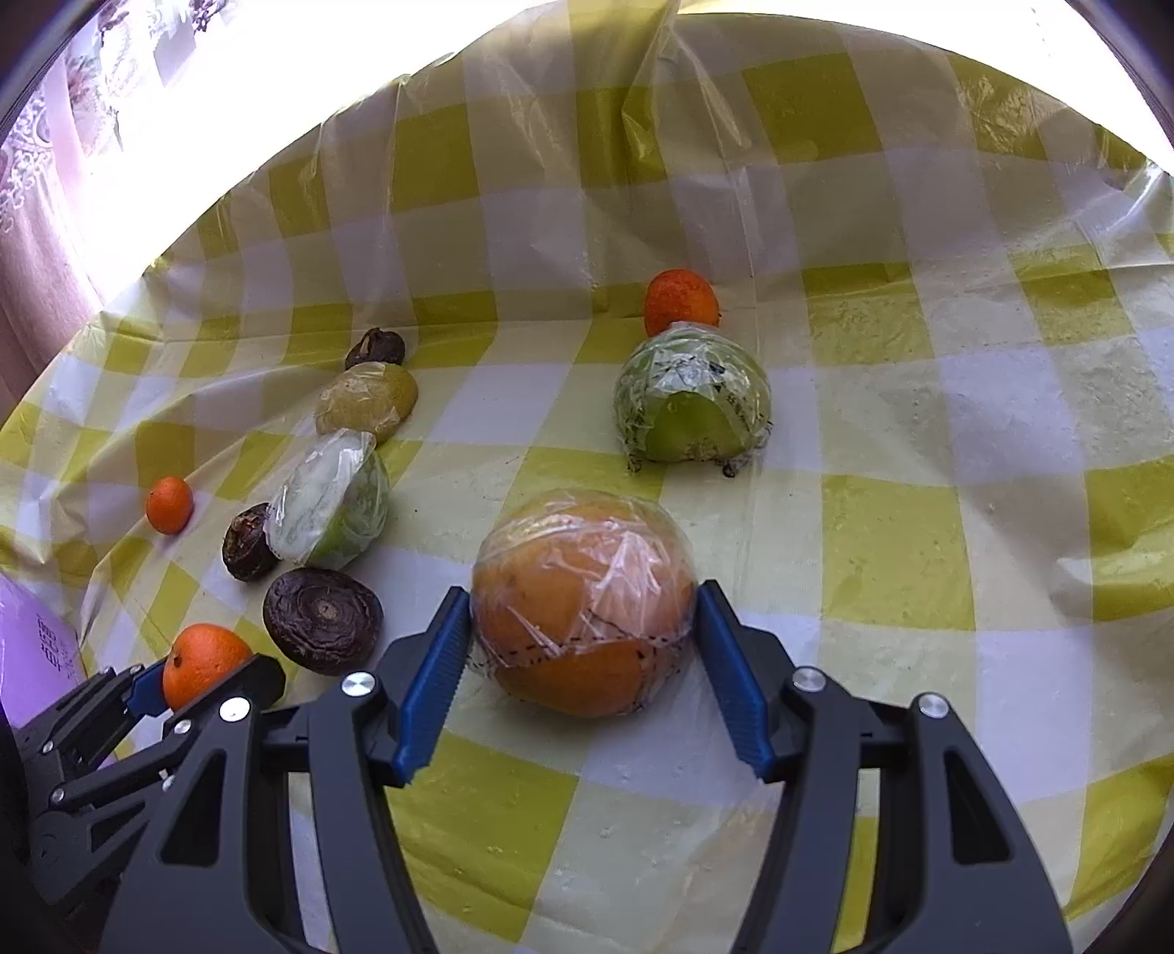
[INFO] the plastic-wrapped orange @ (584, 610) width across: 55 mm
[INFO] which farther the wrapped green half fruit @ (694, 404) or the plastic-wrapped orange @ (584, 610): the wrapped green half fruit
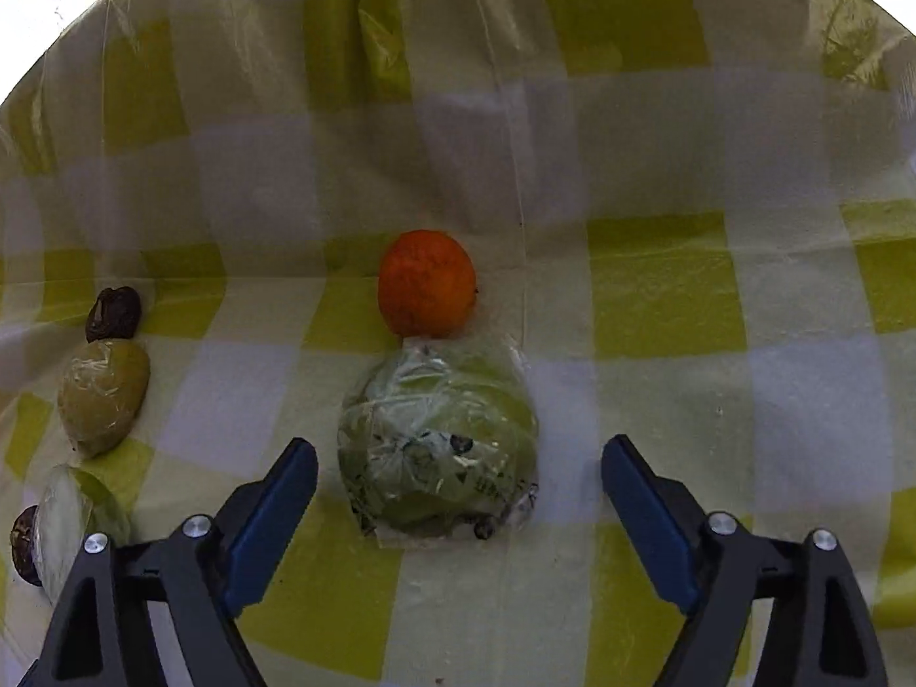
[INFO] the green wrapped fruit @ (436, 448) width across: 53 mm
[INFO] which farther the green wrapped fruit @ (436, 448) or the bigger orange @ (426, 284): the bigger orange
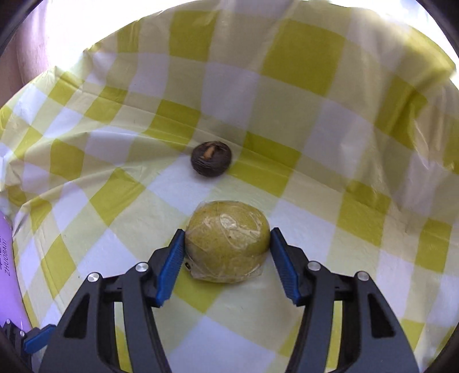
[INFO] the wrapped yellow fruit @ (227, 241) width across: 55 mm
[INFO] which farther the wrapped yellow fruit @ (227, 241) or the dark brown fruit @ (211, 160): the dark brown fruit
